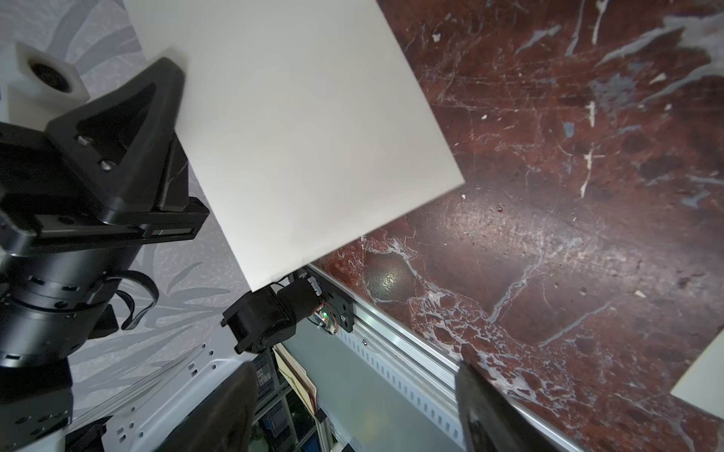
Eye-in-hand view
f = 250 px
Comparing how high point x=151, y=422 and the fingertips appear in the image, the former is lower.
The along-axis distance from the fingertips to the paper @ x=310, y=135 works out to 0.083 m.
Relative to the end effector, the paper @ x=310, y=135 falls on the left.
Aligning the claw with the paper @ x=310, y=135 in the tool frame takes 0.025 m to the left and 0.068 m up.
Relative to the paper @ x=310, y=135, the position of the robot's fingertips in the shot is lower.
